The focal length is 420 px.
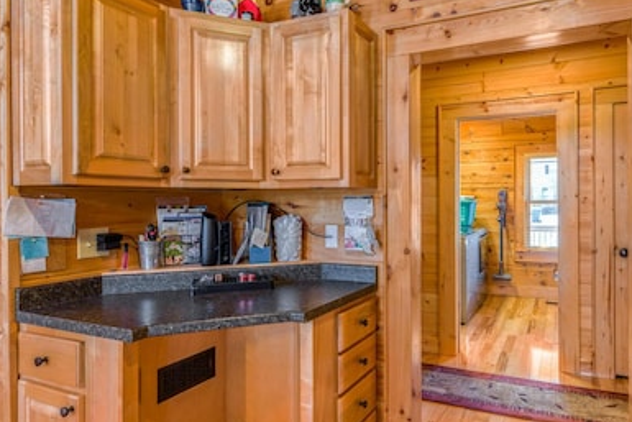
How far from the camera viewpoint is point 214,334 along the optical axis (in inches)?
80.9

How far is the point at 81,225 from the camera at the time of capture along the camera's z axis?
6.67 ft

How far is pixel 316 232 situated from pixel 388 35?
1090 mm

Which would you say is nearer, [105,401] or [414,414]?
[105,401]

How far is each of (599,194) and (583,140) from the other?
43 centimetres

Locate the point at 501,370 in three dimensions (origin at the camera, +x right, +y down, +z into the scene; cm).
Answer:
(147, 126, 315)

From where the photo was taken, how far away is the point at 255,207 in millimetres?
2390

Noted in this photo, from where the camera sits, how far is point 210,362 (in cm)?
204

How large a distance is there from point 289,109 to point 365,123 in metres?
0.36

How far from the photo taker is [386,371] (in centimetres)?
210

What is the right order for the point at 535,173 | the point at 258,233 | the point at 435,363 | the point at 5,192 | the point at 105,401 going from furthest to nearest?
1. the point at 535,173
2. the point at 435,363
3. the point at 258,233
4. the point at 5,192
5. the point at 105,401

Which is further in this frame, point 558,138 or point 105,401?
point 558,138

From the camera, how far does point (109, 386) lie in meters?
1.52

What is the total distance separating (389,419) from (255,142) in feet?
4.96

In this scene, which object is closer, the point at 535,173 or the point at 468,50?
the point at 468,50

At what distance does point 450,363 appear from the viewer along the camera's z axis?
335 cm

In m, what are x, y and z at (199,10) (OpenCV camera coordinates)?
(-0.51, -0.92, 2.06)

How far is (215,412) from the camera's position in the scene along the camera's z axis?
206cm

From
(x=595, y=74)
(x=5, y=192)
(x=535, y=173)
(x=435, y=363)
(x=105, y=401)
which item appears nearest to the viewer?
(x=105, y=401)

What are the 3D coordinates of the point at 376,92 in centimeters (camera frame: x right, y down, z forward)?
(32, -60, 212)

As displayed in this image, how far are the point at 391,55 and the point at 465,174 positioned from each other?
430cm

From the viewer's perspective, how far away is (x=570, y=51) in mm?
2844

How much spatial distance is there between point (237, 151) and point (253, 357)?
0.94 metres
